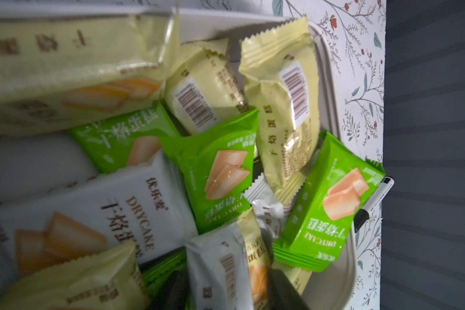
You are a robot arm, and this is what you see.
- How far laterally do the gripper fingers have to travel to be aligned with the white cookie packet at 47,230? Answer in a sentence.
- Lining my fingers up with the white cookie packet at 47,230 takes a sideways move of 7.1 centimetres to the left.
- Sideways, where's the shallow white-grey plastic storage box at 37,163 compared to the fingertips? Answer in a sentence.
- For the fingers to line up with the shallow white-grey plastic storage box, the hand should shift 8.5 centimetres to the left.
- How far forward of the tool tip is the shallow white-grey plastic storage box, along the tool axis? Answer in a sentence.
- Only counting the approach direction, the shallow white-grey plastic storage box is forward of the fingertip plane by 1.7 centimetres.
- Would you say the end effector should go up or down, in its camera view, to point directly at the white cookie packet at 47,230? Answer in a sentence.
- To line up on the white cookie packet at 47,230, the camera view shows the gripper should go up.
